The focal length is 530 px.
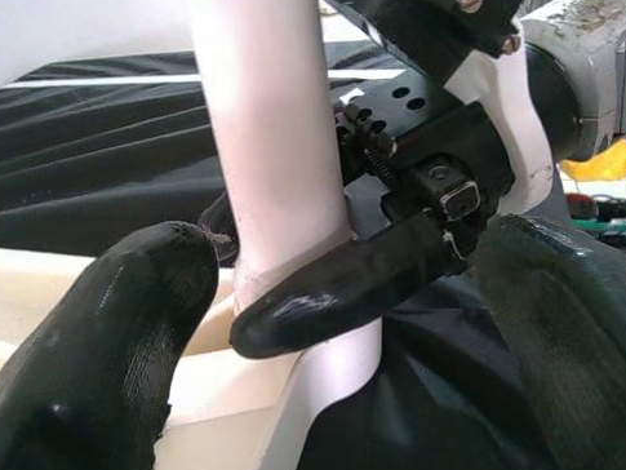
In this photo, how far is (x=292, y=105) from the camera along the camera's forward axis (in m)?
0.12

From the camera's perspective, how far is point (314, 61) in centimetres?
11.5

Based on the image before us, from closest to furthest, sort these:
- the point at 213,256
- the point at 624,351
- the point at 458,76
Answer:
the point at 624,351, the point at 213,256, the point at 458,76

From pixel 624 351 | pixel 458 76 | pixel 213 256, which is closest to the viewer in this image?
pixel 624 351

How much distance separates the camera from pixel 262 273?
137 millimetres

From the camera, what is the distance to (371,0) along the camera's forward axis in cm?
12.1

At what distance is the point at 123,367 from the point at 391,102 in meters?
0.12

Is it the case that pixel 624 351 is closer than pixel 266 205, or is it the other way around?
pixel 624 351

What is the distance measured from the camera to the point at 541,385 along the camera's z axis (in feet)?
0.26

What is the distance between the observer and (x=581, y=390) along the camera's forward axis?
68mm

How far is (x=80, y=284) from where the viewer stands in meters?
0.07

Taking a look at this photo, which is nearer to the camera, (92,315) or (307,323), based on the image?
(92,315)

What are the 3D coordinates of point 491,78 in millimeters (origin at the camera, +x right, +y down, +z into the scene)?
(47, -42, 139)

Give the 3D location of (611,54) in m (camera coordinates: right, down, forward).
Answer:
(0.095, -0.057, 0.167)

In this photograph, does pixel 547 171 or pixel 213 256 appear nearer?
pixel 213 256

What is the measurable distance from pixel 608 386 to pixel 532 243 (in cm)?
2.5

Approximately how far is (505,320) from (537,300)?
0.01 meters

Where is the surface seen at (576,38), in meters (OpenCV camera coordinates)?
(0.085, -0.063, 0.168)

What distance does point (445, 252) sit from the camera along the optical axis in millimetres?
138

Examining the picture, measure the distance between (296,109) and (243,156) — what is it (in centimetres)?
1.7

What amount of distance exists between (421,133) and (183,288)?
0.290ft

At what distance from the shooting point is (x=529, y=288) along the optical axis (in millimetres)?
82

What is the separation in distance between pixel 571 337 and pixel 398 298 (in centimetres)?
6.3
